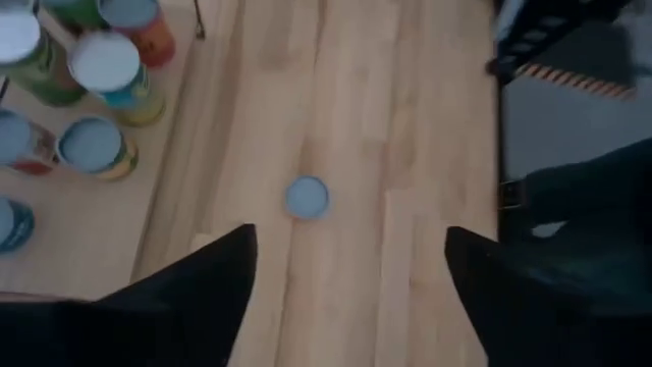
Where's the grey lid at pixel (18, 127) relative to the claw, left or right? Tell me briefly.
Confirmed: left.

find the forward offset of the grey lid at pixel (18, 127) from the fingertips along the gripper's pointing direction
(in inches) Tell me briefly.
It's 9.9 inches.

